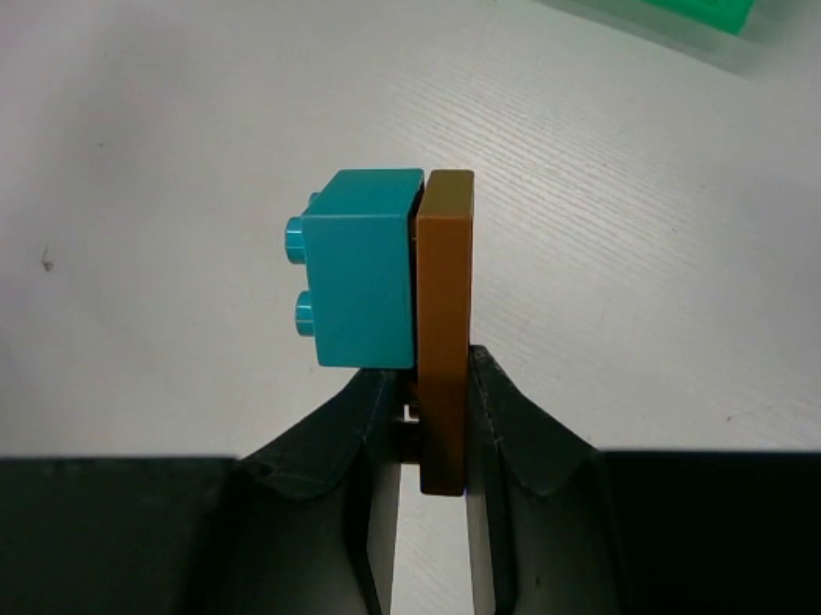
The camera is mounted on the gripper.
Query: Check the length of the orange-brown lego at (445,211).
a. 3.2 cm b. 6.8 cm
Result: b
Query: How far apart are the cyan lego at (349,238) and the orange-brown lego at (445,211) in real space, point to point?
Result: 1.8 cm
